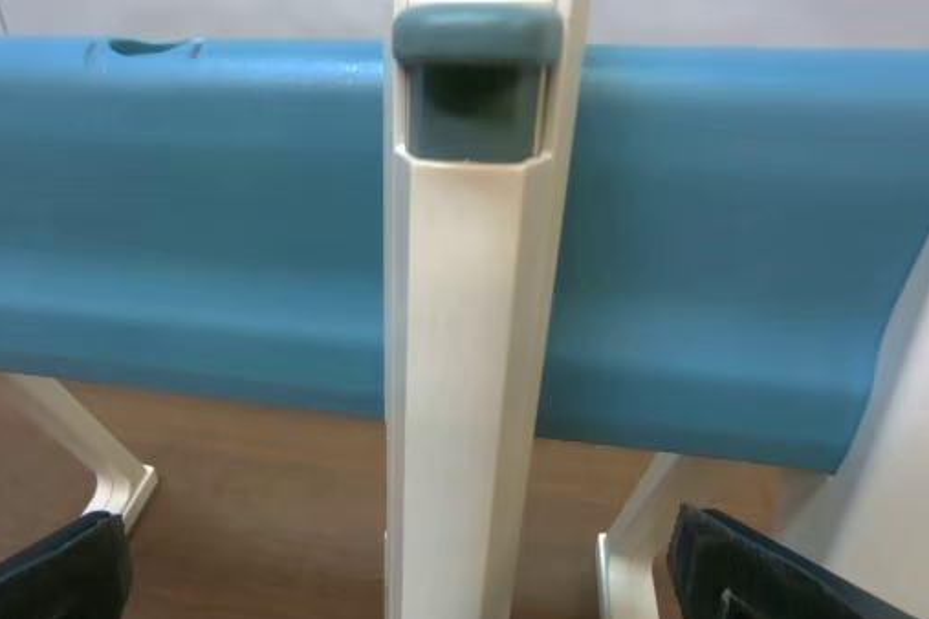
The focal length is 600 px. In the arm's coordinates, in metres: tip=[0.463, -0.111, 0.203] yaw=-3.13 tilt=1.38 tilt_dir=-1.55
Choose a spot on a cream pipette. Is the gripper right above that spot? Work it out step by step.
Cream pipette: pixel (471, 367)
Going straight down, the gripper lands at: (405, 571)
Offset right in the image ~ 0.011 m
Offset up in the image ~ 0.013 m
Image right, in the arm's axes = (cos(yaw), sin(yaw)) = (cos(-3.13), sin(-3.13)) = (-1.000, -0.012)
Image up, in the arm's axes = (-sin(yaw), cos(yaw)) = (0.012, -1.000)
Move = offset right * image right + offset up * image up = 0.011 * (-1.000, -0.012) + 0.013 * (0.012, -1.000) = (-0.011, -0.013) m
Target = tip + move = (0.463, -0.111) + (-0.011, -0.013) = (0.452, -0.124) m
Distance to move = sqrt((-0.011)**2 + (-0.013)**2) = 0.017 m
Lined up (within 0.02 m)? 0.017 < 0.02, so yes
